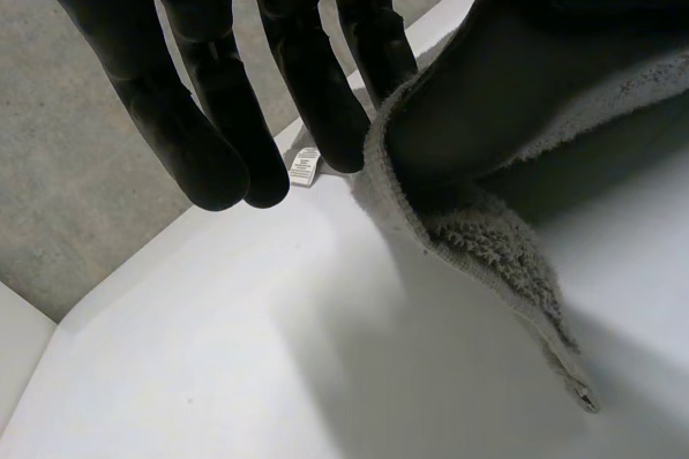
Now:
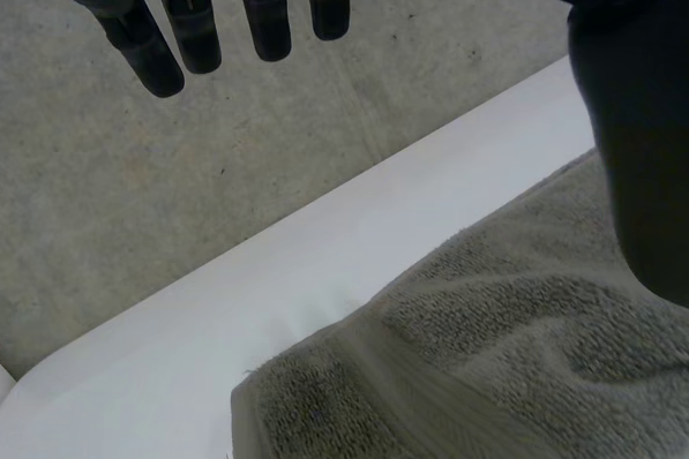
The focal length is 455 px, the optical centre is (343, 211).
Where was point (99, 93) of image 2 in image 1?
[70, 42]
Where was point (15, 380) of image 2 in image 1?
[56, 323]
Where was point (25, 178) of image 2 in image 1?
[20, 136]
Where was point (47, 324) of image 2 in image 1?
[73, 271]
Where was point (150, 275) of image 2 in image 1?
[157, 211]
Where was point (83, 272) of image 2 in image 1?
[95, 218]
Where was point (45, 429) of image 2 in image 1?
[89, 342]
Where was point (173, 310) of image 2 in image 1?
[183, 233]
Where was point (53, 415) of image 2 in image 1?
[94, 332]
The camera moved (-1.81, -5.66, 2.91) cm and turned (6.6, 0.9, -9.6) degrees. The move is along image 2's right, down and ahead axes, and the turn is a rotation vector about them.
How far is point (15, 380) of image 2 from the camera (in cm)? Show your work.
Same point in image 1: (56, 323)
Lens distortion: small
With the camera's turn undone = (56, 323) rotated by (-6.6, -0.9, 9.6) degrees = (17, 329)
Disparity in y = 329 − 380 = -51 px
Pixels from centre = 329 − 211 = 118 px
Depth = (focal length × move down − pixels from centre × move ahead) / disparity = (455 × (-5.66) − 118 × 2.91) / (-51) = (-2575.3 − 343.38) / (-51) = -2918.68 / (-51) = 57.2 cm
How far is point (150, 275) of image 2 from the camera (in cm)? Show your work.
Same point in image 1: (157, 211)
Lens distortion: small
With the camera's turn undone = (157, 211) rotated by (-6.6, -0.9, 9.6) degrees = (146, 232)
Disparity in y = 232 − 275 = -43 px
Pixels from centre = 232 − 211 = 21 px
Depth = (focal length × move down − pixels from centre × move ahead) / disparity = (455 × (-5.66) − 21 × 2.91) / (-43) = (-2575.3 − 61.11) / (-43) = -2636.41 / (-43) = 61.3 cm
